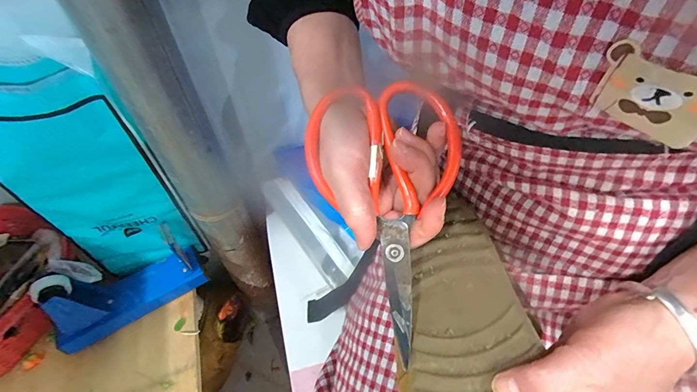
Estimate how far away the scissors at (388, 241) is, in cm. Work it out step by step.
Edges: (304, 138), (410, 356)
True span parallel to the image plane ≈ 15.9 cm
Span in the image = √((410 - 304)² + (356 - 138)²) = 242 px
Focal length ≈ 350 px
Depth = focal length × true span / span in the image = 350 × 15.9 / 242 = 23.0 cm
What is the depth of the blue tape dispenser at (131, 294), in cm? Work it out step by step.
Edges: (50, 319), (193, 247)
True span parallel to the image plane ≈ 22.5 cm
Span in the image = √((193 - 50)² + (319 - 247)²) = 160 px
Depth = focal length × true span / span in the image = 350 × 22.5 / 160 = 49.2 cm
